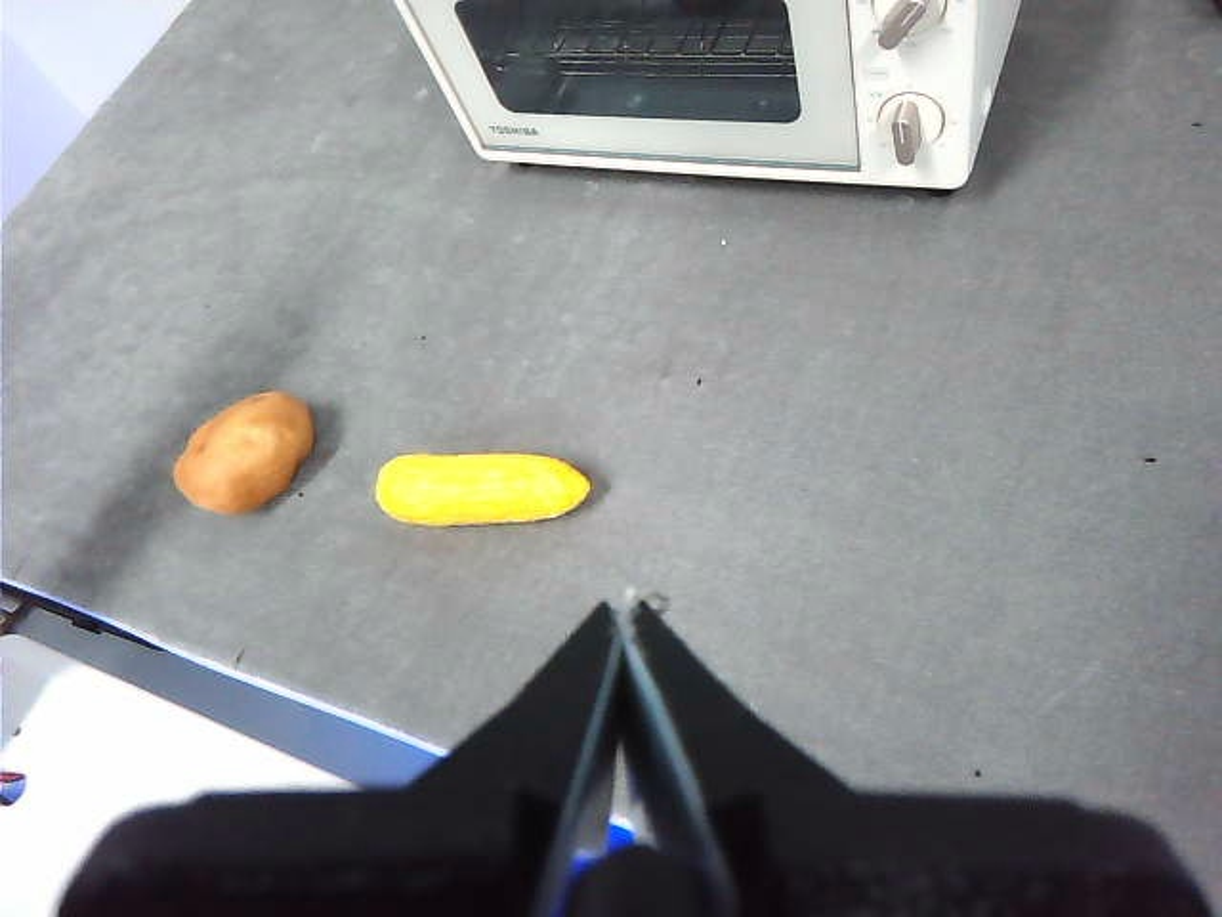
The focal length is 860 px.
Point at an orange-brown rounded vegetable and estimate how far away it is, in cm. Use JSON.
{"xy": [243, 457], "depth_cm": 55.1}
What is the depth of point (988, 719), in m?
0.403
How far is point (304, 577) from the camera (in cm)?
55.0
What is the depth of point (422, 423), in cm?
58.8
